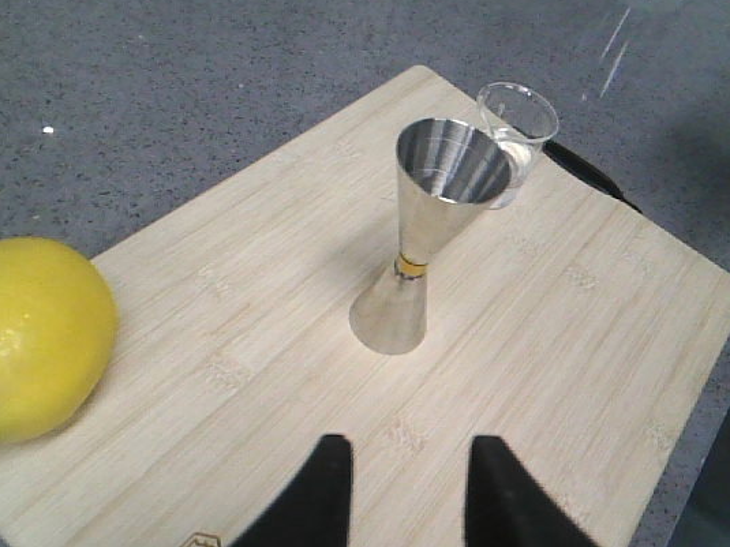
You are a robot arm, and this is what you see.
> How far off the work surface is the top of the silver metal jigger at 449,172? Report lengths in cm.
12.4 cm.
